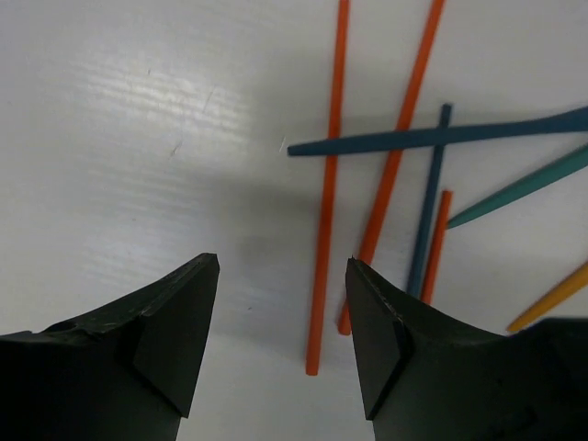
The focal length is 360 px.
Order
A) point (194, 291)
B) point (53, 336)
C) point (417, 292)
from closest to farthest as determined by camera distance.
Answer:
1. point (53, 336)
2. point (194, 291)
3. point (417, 292)

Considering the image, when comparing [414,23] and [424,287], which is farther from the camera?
[424,287]

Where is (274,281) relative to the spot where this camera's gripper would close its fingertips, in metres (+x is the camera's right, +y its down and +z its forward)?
(-0.004, 0.013, 0.039)

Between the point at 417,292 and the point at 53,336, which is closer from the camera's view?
the point at 53,336

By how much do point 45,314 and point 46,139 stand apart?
92 mm

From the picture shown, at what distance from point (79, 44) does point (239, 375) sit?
0.595ft

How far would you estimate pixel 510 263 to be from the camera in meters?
0.19

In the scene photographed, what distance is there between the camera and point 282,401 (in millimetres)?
209

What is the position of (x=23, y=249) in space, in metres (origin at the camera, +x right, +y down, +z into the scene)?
(-0.135, 0.013, 0.178)

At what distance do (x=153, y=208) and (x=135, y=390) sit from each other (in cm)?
11.3

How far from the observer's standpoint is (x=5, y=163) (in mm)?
167

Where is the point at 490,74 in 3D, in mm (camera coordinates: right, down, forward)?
(90, -69, 164)

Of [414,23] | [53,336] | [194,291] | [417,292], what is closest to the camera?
[53,336]

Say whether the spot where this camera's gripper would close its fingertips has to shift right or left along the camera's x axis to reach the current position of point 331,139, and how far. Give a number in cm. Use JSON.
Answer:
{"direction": "right", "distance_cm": 2.3}

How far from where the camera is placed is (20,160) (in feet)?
0.55

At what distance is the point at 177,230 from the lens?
178mm

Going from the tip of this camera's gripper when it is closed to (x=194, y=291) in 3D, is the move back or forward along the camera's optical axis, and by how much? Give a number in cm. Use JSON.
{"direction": "back", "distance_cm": 3.2}

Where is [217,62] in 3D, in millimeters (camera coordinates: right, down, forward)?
(-34, -71, 159)

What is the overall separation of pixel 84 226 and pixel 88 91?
6.4 cm

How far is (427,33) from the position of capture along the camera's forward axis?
158mm

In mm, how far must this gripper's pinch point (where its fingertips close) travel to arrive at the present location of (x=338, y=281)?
52

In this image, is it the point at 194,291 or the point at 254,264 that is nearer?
the point at 194,291

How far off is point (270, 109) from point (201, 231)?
0.221 ft

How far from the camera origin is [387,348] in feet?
0.26

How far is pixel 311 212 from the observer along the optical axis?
0.586 feet

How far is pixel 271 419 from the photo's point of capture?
0.21 meters

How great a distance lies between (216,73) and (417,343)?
0.14m
